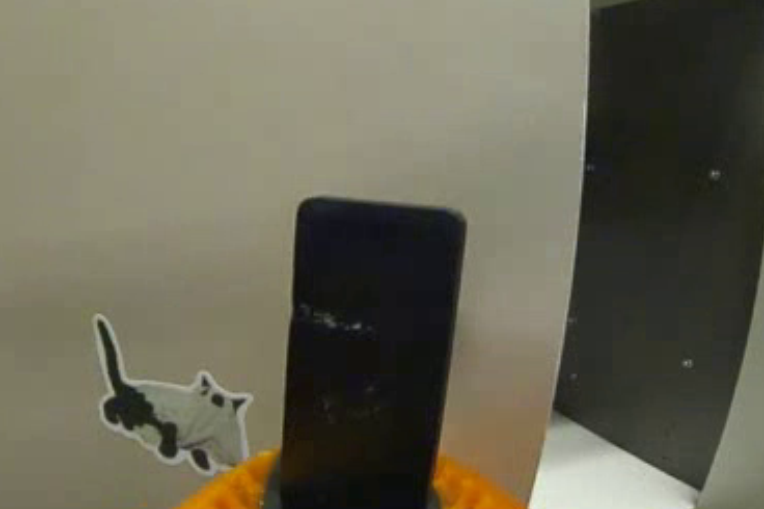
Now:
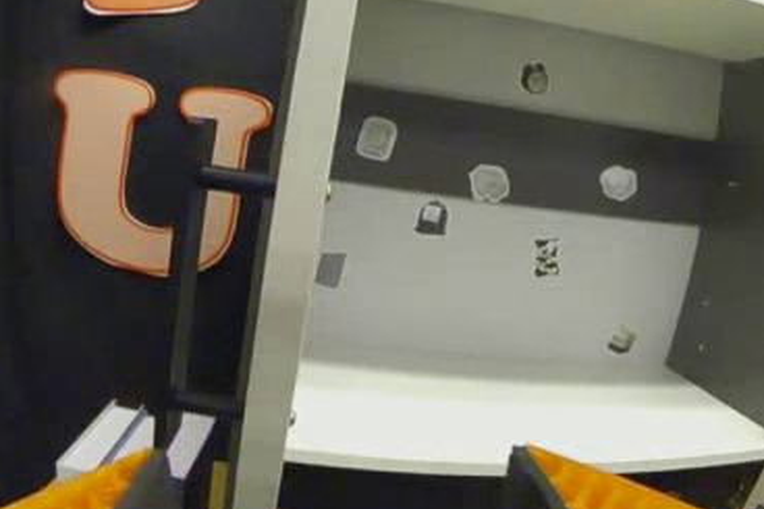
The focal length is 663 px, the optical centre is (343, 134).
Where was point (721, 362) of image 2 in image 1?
[604, 396]
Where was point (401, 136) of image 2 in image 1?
hidden
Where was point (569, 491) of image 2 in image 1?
on the gripper
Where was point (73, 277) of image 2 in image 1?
out of view
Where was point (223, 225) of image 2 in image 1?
out of view
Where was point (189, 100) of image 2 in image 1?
out of view
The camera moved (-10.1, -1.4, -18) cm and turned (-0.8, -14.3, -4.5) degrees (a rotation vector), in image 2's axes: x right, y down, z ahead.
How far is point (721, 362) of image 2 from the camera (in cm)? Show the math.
In image 1: (604, 396)
Lens distortion: too large to triangulate
Depth ≈ 64.5 cm
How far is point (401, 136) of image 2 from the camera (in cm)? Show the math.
In image 1: hidden, so can't triangulate
Depth ≈ 73.5 cm
